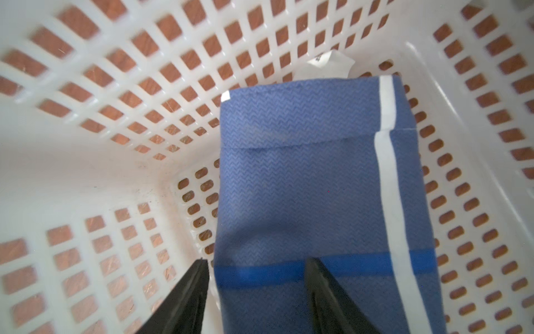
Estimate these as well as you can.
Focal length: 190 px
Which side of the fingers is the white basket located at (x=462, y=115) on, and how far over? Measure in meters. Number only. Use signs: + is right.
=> 0.122
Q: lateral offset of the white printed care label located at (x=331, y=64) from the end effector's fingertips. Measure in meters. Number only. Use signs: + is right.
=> 0.045
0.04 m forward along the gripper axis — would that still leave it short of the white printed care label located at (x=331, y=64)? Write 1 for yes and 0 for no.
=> 1
